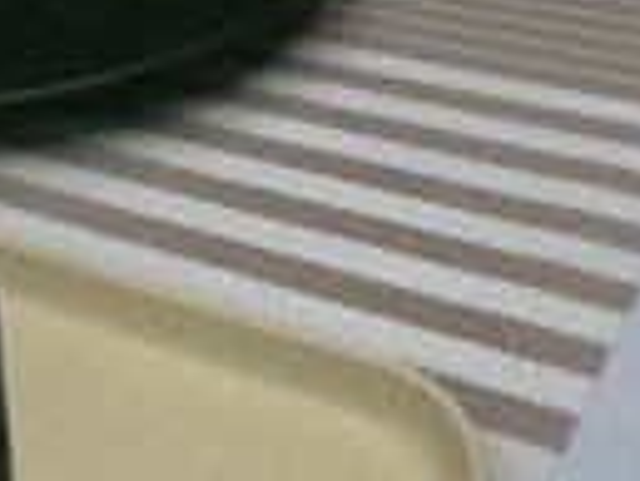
- camera-to-surface at [280, 394] distance: 0.23 m
- the surface at [349, 116] z-depth: 0.32 m
- camera range to the surface at [612, 230]: 0.27 m
- the surface at [523, 22] z distance from camera: 0.36 m
- less depth (the surface at [235, 81] vs the surface at [12, 374]): The surface at [12, 374]
- depth to the surface at [339, 141]: 0.31 m
- the surface at [339, 141] to the surface at [280, 394] dist: 0.10 m
